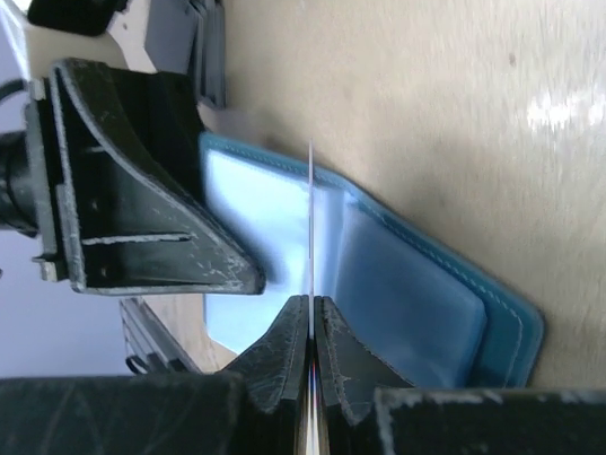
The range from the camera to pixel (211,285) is eight inches.
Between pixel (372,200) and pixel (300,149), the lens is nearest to pixel (372,200).
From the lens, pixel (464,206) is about five inches away.
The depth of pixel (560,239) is four inches.
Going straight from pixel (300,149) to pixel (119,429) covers seven inches.
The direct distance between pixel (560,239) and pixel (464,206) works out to one inch.
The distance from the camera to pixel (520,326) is five inches.
